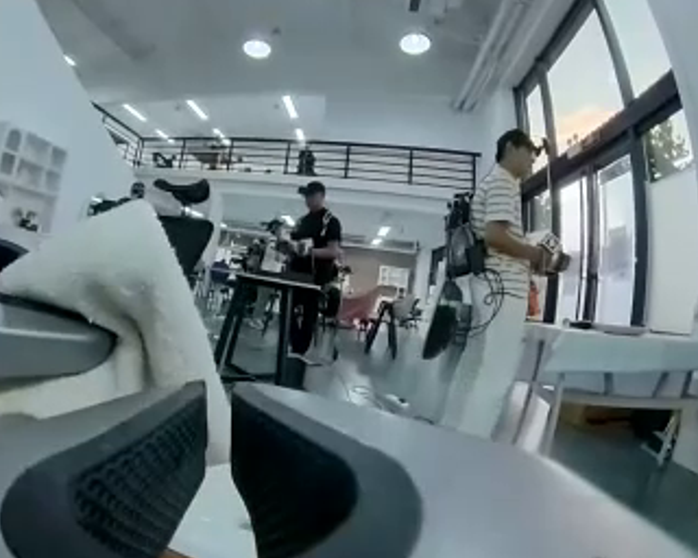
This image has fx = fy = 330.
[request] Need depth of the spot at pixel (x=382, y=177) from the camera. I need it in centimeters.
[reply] 728.0
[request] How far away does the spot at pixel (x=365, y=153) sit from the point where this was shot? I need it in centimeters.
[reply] 727.7
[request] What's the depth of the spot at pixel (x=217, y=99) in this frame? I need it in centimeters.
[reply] 667.5
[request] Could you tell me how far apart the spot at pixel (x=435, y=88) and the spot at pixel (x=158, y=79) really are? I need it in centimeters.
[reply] 684.7
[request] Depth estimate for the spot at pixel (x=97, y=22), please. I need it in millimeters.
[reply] 4361
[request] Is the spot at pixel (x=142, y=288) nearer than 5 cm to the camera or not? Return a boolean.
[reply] False
